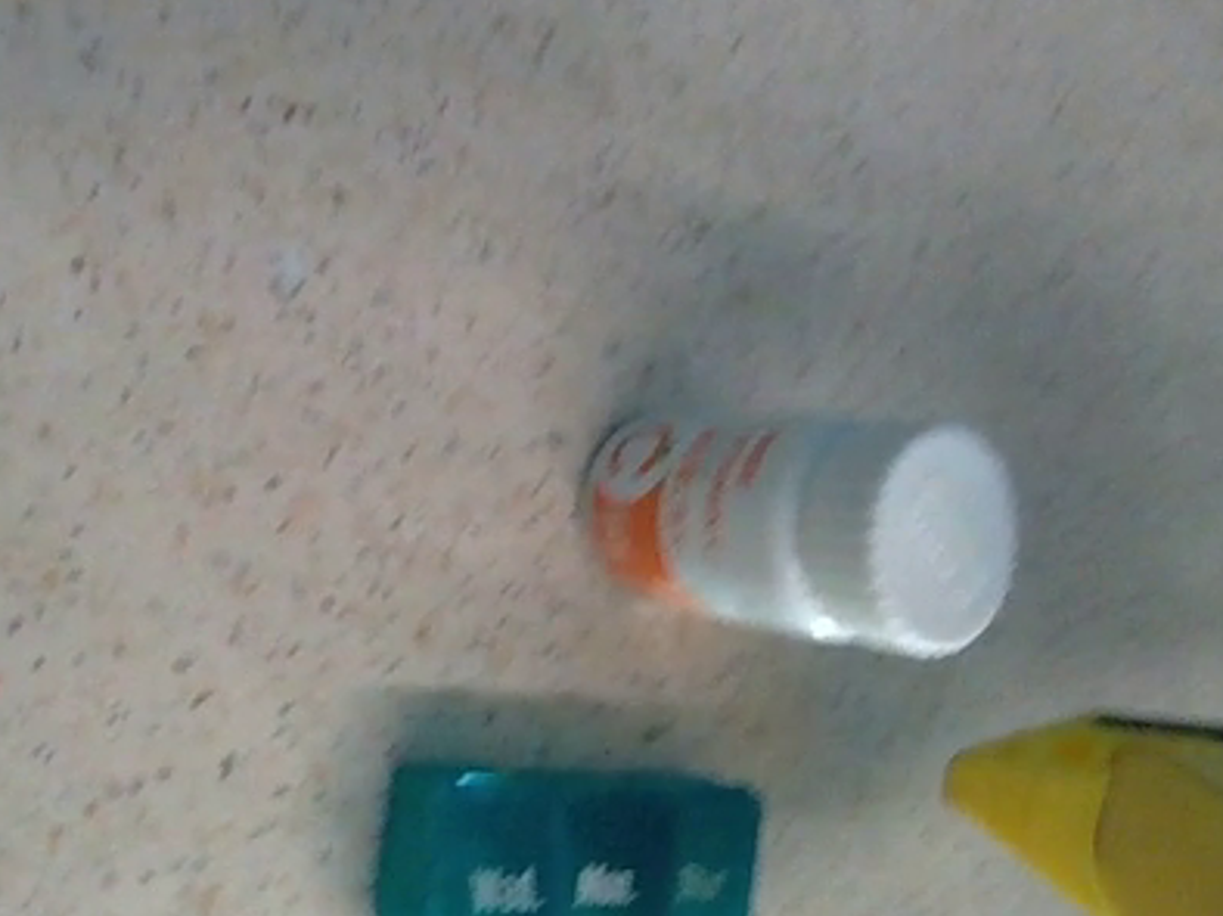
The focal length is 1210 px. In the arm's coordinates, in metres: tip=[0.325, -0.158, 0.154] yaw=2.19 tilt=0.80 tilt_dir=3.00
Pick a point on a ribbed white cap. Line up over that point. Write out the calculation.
Ribbed white cap: pixel (904, 520)
Spot straight below the gripper: (33, 600)
Error right in the image ≈ 0.125 m
Error up in the image ≈ 0.014 m
Image right, in the arm's axes = (cos(yaw), sin(yaw)) = (cos(2.19), sin(2.19)) = (-0.580, 0.814)
Image up, in the arm's axes = (-sin(yaw), cos(yaw)) = (-0.814, -0.580)
Move = error right × image right + error up × image up = 0.125 × (-0.580, 0.814) + 0.014 × (-0.814, -0.580) = (-0.084, 0.094) m
New position = tip + move = (0.325, -0.158) + (-0.084, 0.094) = (0.241, -0.064) m
Distance to move = √((-0.084)² + 0.094²) = 0.126 m
Lined up before moving (within 0.02 m)? 0.126 ≥ 0.02, so no
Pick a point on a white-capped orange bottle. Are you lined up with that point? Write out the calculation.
White-capped orange bottle: pixel (830, 529)
Spot straight below the gripper: (33, 600)
Error right in the image ≈ 0.118 m
Error up in the image ≈ 0.012 m
Image right, in the arm's axes = (cos(yaw), sin(yaw)) = (cos(2.19), sin(2.19)) = (-0.580, 0.814)
Image up, in the arm's axes = (-sin(yaw), cos(yaw)) = (-0.814, -0.580)
Move = error right × image right + error up × image up = 0.118 × (-0.580, 0.814) + 0.012 × (-0.814, -0.580) = (-0.078, 0.089) m
New position = tip + move = (0.325, -0.158) + (-0.078, 0.089) = (0.247, -0.069) m
Distance to move = √((-0.078)² + 0.089²) = 0.118 m
Lined up (within 0.02 m)? 0.118 ≥ 0.02, so no
